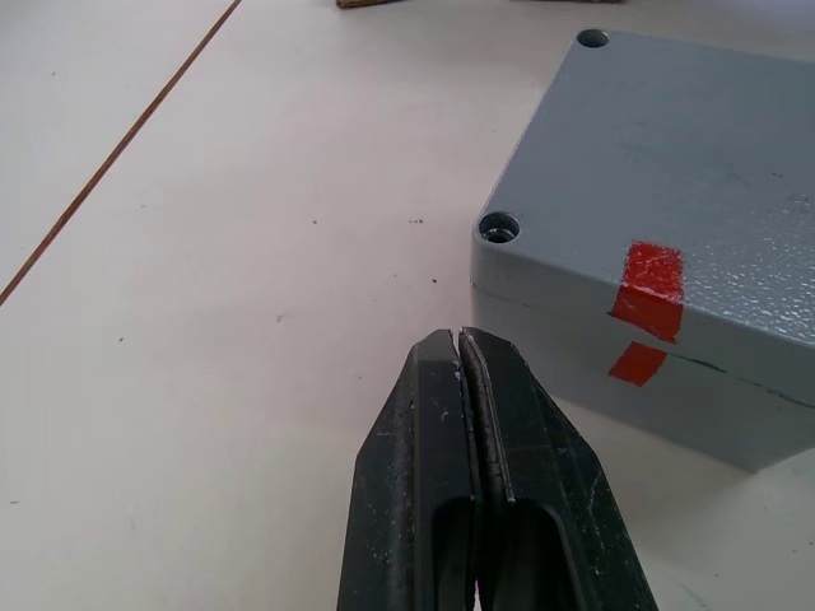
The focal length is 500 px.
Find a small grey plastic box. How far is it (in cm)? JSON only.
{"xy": [669, 145], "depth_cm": 10.2}
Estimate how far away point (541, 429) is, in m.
0.066
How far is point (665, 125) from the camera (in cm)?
10.5
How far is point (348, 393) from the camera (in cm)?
14.1
